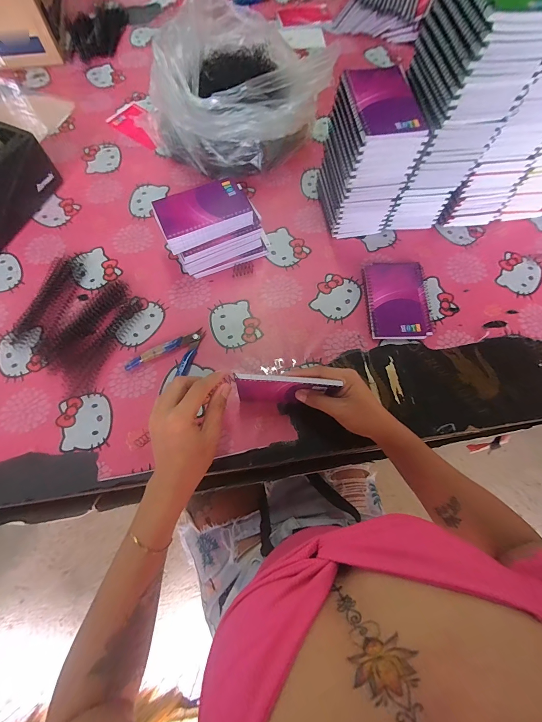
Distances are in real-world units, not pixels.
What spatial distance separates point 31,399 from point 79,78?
75.1 cm

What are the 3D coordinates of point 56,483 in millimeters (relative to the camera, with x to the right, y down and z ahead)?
(-280, 160, 420)

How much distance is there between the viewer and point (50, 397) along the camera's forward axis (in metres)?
0.458

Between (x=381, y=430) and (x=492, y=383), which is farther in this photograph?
(x=492, y=383)

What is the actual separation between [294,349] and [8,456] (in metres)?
0.416

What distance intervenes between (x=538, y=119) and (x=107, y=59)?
897 millimetres

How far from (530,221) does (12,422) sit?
925 millimetres

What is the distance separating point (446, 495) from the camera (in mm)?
392

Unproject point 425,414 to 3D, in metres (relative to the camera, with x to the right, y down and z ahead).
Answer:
(0.222, 0.078, 0.461)

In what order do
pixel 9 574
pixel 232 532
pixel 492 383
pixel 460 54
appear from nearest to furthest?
pixel 460 54
pixel 492 383
pixel 232 532
pixel 9 574

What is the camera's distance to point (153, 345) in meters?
0.489

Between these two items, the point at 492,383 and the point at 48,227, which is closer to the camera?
the point at 492,383

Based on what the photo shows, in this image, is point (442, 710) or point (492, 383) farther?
point (492, 383)

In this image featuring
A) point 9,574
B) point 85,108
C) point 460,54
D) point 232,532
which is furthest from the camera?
point 9,574

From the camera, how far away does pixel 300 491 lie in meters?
0.609

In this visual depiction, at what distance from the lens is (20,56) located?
0.716 m

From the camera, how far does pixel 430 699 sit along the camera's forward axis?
16.5 cm

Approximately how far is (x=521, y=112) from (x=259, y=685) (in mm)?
636

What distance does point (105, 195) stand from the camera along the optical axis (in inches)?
23.63

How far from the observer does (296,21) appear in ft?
2.662

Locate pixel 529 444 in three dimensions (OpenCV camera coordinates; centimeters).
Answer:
(110.3, 35.9, 136.7)

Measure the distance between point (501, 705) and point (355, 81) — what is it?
59.9 centimetres

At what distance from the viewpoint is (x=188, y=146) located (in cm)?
58.3
